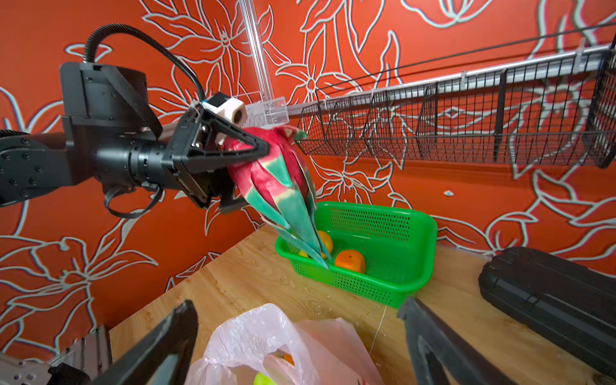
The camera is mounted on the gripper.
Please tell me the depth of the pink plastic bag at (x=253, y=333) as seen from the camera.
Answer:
30 centimeters
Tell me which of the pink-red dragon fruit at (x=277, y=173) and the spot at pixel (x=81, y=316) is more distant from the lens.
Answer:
the spot at pixel (x=81, y=316)
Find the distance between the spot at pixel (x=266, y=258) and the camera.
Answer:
70 centimeters
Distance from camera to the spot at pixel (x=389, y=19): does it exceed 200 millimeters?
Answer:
yes
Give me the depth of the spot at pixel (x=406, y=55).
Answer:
51 centimeters
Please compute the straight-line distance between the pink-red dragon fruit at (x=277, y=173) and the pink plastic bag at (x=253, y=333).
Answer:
22 centimeters
